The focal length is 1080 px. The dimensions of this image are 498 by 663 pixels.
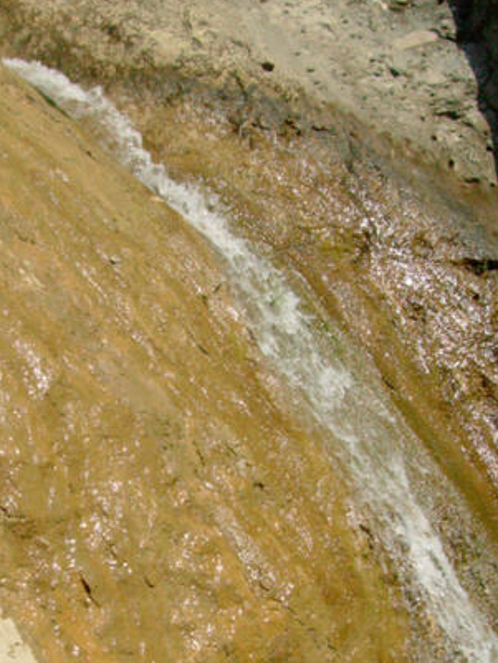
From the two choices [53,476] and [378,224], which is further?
[378,224]

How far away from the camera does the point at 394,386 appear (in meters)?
6.25

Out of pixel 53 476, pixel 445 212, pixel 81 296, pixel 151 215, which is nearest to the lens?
pixel 53 476

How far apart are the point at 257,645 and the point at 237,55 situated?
4.54 meters

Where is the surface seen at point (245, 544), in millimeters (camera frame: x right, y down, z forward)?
(-12, 910, 4554)

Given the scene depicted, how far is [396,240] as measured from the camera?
698cm

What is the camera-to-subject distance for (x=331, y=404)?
5842 millimetres

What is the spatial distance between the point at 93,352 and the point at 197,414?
1.85 ft

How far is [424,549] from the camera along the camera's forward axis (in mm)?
5481

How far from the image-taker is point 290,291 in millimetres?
6324

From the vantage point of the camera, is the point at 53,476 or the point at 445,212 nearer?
the point at 53,476

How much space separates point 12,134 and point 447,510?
9.87 feet

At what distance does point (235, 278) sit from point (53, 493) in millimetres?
2339

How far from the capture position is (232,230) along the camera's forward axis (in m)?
6.50

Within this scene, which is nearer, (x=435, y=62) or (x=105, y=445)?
(x=105, y=445)

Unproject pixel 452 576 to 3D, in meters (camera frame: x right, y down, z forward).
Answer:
(1.04, 1.26, 5.51)

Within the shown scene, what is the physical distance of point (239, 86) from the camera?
7299 mm

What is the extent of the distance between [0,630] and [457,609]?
263cm

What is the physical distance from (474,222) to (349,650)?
141 inches

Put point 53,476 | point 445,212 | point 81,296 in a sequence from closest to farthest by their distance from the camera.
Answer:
point 53,476
point 81,296
point 445,212

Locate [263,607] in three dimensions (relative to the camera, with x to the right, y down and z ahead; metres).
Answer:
(0.07, 1.15, 4.41)

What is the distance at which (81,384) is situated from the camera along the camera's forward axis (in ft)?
14.8

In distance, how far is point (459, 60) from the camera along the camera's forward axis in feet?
28.0
